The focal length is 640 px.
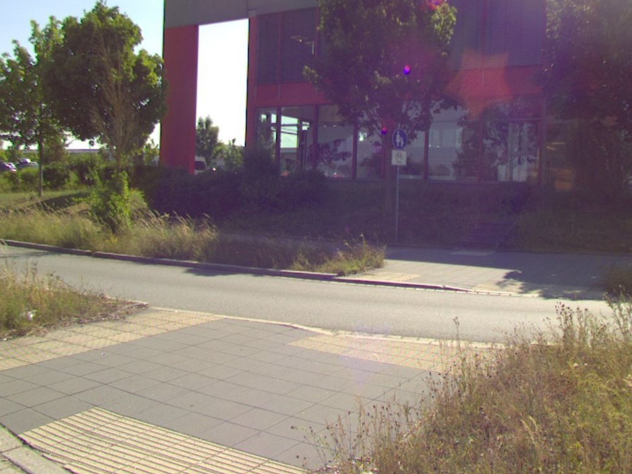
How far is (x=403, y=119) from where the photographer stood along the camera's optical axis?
19815 mm

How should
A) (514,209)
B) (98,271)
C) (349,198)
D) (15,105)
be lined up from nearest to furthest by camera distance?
(98,271) → (514,209) → (349,198) → (15,105)

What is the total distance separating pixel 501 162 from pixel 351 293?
17.8 m

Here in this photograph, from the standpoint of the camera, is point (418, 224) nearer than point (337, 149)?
Yes

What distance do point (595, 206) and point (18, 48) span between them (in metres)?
24.9

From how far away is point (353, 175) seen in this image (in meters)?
28.6

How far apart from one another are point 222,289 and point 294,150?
28414 mm

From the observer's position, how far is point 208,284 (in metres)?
10.8

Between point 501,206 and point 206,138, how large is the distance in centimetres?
3951

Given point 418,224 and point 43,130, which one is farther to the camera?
point 43,130

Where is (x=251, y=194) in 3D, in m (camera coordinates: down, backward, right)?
(-1.45, -22.19, -2.21)

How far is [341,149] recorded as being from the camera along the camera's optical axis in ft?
97.5

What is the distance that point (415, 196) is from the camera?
23719mm

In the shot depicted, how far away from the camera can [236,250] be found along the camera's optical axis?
15.6 meters

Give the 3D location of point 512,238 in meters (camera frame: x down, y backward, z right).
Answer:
(0.04, -16.93, 5.29)

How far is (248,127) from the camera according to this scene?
32049mm

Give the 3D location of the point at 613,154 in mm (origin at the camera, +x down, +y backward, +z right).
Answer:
(-2509, -19500, 9407)

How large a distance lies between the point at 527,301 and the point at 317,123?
21.6 metres

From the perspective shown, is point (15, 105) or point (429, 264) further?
point (15, 105)

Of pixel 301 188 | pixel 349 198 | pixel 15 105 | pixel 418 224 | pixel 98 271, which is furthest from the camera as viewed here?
pixel 15 105

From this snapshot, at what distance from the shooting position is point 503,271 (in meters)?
12.8

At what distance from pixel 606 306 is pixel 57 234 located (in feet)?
42.1

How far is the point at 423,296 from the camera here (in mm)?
9854
